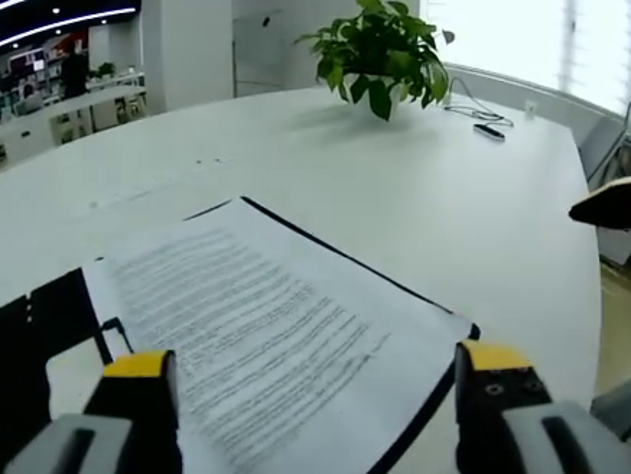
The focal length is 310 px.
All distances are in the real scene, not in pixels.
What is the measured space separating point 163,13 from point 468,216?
9.038 ft

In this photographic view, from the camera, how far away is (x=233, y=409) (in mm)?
157

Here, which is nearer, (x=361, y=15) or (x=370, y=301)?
(x=370, y=301)

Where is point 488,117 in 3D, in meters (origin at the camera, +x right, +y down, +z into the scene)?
(0.676, -0.448, 0.976)

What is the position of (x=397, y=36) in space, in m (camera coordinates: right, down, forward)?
(0.204, -0.484, 0.608)

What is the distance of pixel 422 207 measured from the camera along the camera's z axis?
0.380 metres

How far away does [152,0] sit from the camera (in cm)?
181.1

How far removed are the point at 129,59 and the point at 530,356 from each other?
762.6 centimetres

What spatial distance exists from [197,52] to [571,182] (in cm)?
284.9

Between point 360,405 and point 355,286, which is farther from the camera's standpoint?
point 355,286

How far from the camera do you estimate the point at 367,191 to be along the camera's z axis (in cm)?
41.6

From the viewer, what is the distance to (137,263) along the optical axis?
0.852ft

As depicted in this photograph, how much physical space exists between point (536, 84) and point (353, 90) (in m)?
1.819

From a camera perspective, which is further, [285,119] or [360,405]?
[285,119]

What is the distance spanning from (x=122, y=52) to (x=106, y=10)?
1135 millimetres

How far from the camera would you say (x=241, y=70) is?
126.44 inches

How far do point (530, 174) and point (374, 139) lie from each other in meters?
0.353

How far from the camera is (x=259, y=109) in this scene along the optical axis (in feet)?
2.879

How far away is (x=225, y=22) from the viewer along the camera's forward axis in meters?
2.268

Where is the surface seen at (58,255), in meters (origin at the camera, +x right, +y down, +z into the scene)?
(-0.312, 0.030, 0.272)

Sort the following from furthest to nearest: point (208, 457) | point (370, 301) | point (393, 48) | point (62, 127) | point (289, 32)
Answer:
point (62, 127) → point (289, 32) → point (393, 48) → point (370, 301) → point (208, 457)

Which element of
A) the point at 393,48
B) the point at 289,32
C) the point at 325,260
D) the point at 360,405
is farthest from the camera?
the point at 289,32

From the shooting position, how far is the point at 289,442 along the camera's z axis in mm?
141
